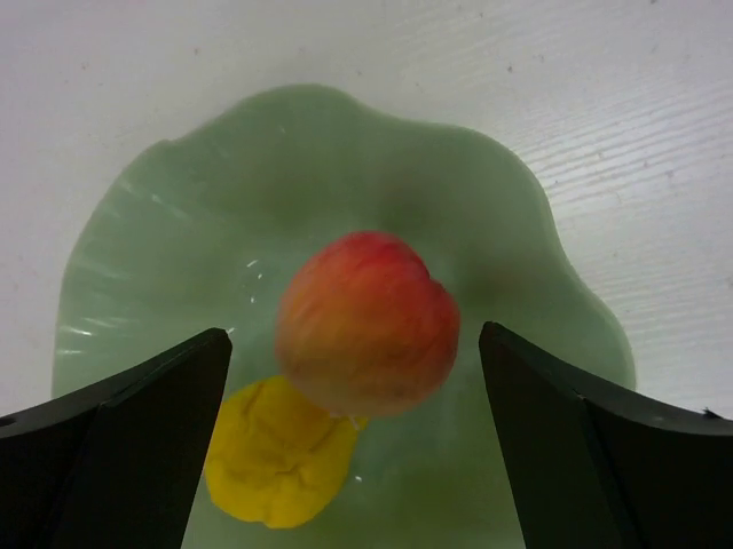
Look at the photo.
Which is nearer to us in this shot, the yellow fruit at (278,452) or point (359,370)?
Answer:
Point (359,370).
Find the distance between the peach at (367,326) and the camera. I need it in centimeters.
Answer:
14.1 cm.
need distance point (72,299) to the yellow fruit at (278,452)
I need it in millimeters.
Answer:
107 mm.
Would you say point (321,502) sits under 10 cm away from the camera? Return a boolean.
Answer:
False
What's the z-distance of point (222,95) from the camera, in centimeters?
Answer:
23.6 cm.
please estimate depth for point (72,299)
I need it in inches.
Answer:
7.3 in.
